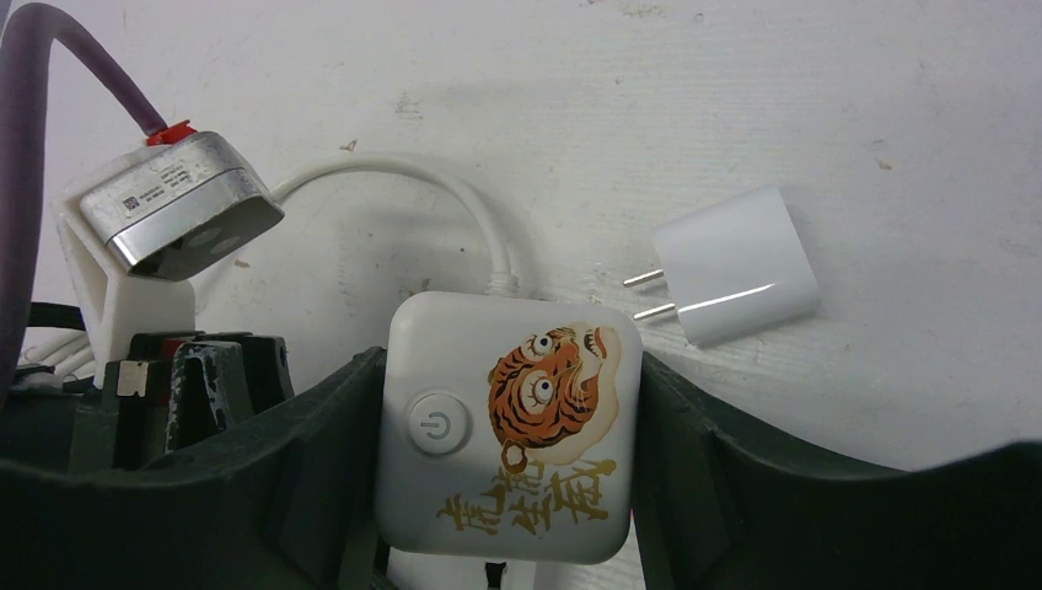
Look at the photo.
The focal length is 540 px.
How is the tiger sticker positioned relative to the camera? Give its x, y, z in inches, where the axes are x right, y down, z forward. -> (0.3, 0.7, 4.3)
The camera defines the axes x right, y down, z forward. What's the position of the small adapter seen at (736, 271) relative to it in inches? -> (2.7, -0.3, 6.6)
